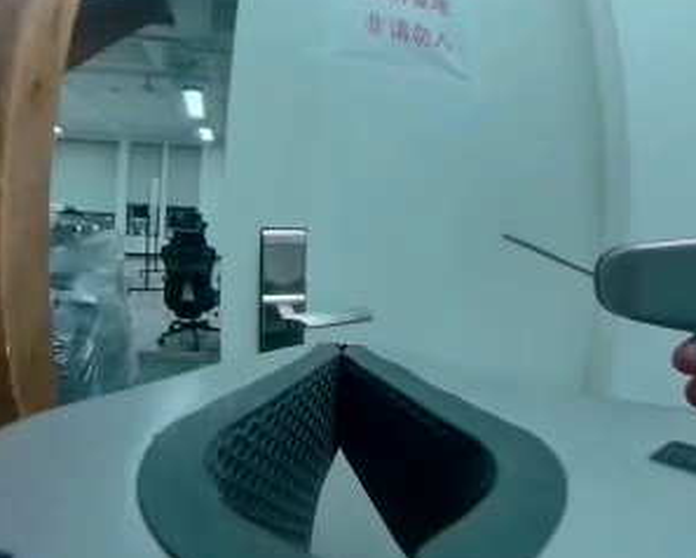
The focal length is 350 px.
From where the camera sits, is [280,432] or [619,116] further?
[619,116]

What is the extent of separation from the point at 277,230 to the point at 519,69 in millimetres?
589

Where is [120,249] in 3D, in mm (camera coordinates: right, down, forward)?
(-808, -68, 1140)

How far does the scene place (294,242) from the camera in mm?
522

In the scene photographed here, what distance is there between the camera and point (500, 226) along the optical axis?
654 millimetres

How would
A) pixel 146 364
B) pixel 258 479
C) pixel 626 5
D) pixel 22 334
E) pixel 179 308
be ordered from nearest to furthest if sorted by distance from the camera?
pixel 258 479 < pixel 22 334 < pixel 626 5 < pixel 146 364 < pixel 179 308

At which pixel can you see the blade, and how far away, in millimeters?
(544, 252), 704 millimeters

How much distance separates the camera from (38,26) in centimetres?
31.1

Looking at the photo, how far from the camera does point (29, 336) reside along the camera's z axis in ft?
1.442

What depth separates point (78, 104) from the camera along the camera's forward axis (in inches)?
110.62

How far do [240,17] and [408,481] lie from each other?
57.2cm

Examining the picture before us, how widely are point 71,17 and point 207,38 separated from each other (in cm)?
210.3

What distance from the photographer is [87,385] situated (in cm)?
92.5

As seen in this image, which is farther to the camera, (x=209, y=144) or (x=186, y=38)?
(x=209, y=144)

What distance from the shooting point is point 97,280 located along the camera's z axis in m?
0.947

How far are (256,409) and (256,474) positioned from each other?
1.7 centimetres

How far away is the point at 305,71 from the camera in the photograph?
1.541ft

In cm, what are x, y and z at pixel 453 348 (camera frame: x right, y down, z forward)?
(19.5, 13.3, 67.1)
